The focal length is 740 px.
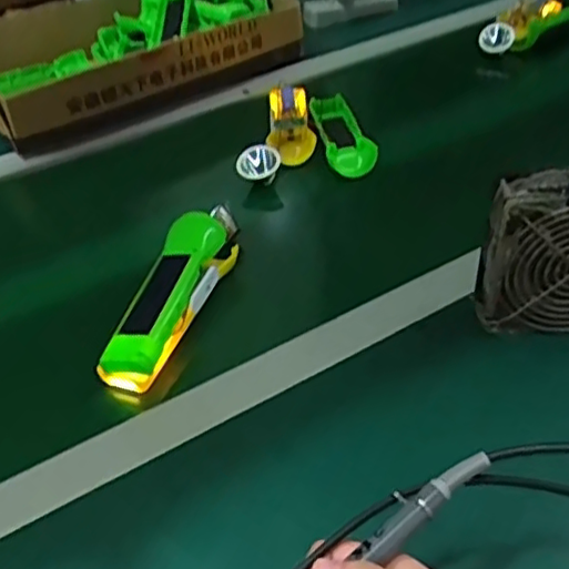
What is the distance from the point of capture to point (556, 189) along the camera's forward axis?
0.498m

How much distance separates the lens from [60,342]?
38.12 inches

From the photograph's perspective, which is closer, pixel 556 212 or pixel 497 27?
pixel 556 212

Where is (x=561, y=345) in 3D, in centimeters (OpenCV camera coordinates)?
(21.1, 4.6, 56.0)

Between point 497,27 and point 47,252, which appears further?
point 497,27

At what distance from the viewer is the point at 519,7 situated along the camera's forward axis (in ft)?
3.505

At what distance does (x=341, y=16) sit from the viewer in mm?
1098

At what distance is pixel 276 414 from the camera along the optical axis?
1.735 ft

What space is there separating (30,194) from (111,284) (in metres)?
0.142

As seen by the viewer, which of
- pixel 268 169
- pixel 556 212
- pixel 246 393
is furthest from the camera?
pixel 268 169

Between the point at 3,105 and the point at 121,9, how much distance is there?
0.984ft

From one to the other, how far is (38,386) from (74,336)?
0.093 meters

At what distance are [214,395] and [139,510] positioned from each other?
96 millimetres

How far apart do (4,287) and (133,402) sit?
46.6 cm

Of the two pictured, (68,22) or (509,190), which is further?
(68,22)

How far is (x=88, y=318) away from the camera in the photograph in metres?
0.951

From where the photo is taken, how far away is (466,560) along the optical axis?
427mm

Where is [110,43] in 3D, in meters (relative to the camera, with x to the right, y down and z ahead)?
(-0.230, -0.319, 0.992)

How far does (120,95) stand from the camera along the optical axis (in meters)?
0.868

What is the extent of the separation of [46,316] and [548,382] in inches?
25.48

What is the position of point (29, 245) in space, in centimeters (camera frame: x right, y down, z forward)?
(-31.0, -4.7, 91.0)

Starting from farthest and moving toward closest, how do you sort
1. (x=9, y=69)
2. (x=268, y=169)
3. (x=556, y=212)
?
(x=9, y=69), (x=268, y=169), (x=556, y=212)

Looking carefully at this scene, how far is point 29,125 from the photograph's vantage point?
2.681 ft
